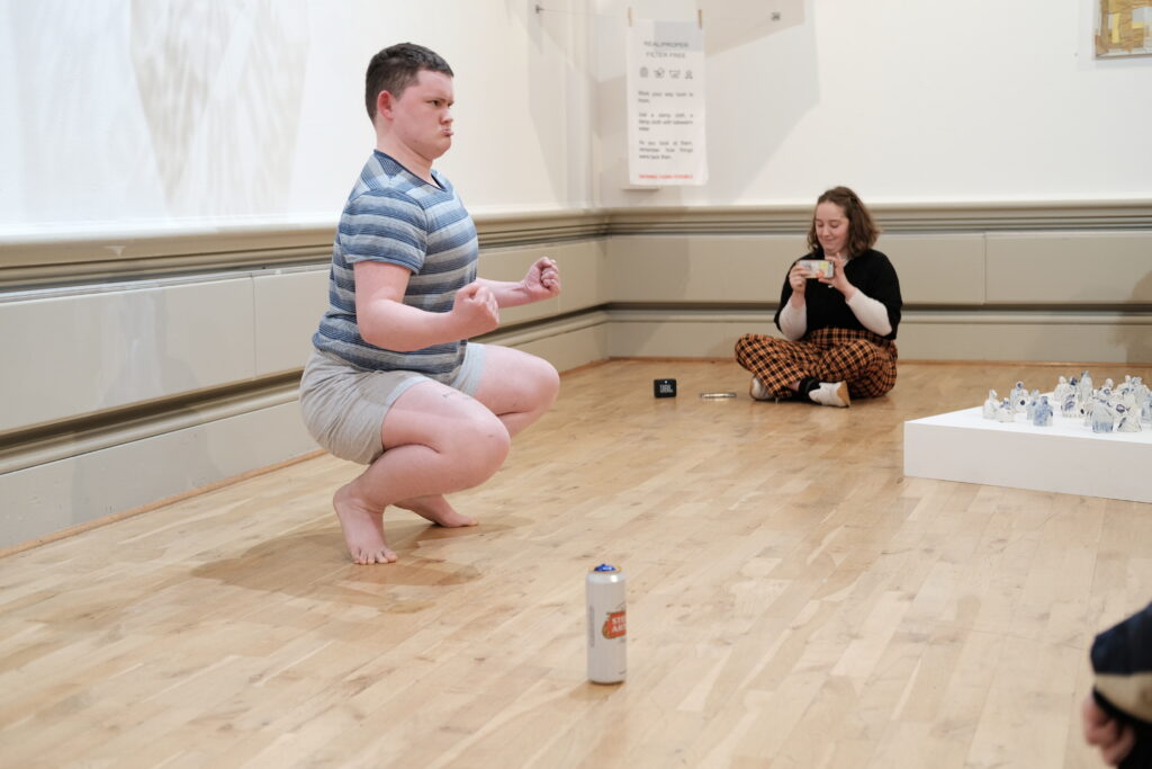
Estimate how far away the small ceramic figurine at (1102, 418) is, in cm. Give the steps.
Edge pixels: (1102, 400), (1102, 433)
Physical size ≈ 8.9 cm
Apparent size = 433 - 400 = 33 px
Focal length ≈ 1700 px
Depth = focal length * physical size / apparent size = 1700 * 8.9 / 33 = 458.5 cm
